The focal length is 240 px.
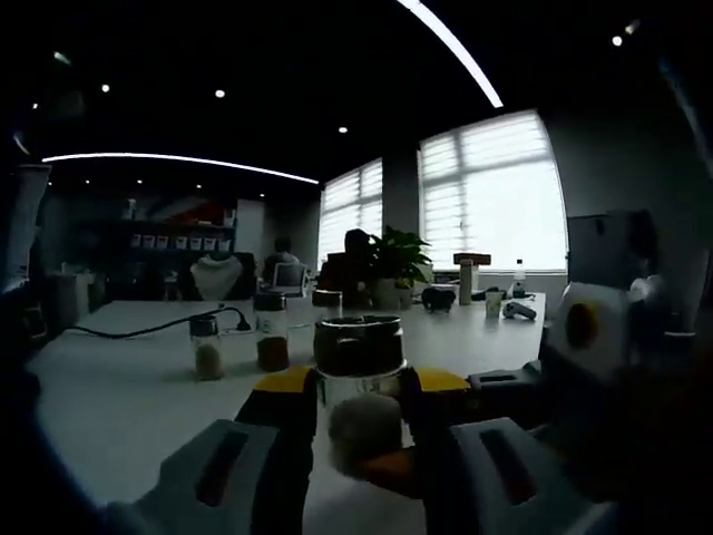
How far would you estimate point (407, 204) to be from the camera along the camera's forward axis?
9.627 ft

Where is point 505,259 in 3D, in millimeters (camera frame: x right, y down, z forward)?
(1411, -71, 2045)

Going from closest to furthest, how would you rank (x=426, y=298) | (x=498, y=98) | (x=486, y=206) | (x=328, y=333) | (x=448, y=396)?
(x=448, y=396)
(x=328, y=333)
(x=426, y=298)
(x=498, y=98)
(x=486, y=206)

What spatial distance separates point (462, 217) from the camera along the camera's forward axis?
2.41m

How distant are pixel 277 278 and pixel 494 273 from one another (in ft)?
7.82

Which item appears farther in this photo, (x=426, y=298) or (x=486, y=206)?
(x=486, y=206)

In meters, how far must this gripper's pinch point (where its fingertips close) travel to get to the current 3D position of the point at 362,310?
0.83

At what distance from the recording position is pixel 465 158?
7.747ft

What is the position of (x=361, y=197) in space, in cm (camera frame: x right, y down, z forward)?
(-4.8, -111.2, 369.9)

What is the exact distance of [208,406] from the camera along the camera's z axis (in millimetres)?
188

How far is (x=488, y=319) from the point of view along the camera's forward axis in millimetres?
713

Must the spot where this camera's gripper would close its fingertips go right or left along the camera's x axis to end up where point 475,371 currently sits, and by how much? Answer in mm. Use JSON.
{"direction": "right", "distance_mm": 182}

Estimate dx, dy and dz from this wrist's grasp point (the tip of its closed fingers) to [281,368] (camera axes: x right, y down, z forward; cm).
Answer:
(-12.9, 11.1, 20.4)

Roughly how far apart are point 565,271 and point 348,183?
3562mm

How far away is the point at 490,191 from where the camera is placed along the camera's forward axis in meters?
2.15

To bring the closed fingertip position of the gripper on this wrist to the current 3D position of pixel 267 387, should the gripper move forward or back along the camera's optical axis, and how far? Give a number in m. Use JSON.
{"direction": "back", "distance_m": 0.039}

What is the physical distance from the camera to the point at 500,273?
6.685ft

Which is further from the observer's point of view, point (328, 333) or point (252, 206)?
point (252, 206)

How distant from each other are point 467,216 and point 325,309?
2.40 m

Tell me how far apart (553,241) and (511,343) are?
1910mm

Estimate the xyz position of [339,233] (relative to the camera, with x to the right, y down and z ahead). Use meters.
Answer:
(-0.443, -0.575, 4.074)

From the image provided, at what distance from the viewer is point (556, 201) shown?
159.0cm

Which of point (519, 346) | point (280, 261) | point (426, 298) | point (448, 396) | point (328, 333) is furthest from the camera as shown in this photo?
point (280, 261)

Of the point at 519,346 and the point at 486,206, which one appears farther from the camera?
the point at 486,206

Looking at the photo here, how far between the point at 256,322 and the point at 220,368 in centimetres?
9.5

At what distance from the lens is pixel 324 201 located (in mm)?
4469

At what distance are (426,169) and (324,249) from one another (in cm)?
241.0
